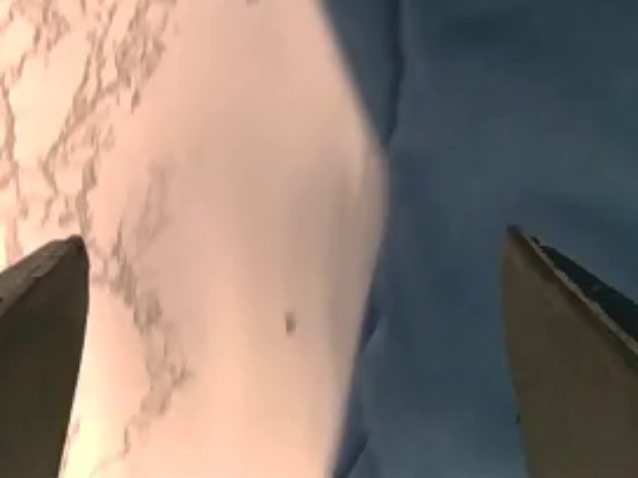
Given the spot at 603,247 and the spot at 59,413, the farther one from the lens is the spot at 603,247.
From the lens, the spot at 611,31 is about 7.5 inches away.
The Euclidean distance from the spot at 611,31 to the spot at 613,134 measures 0.9 inches.
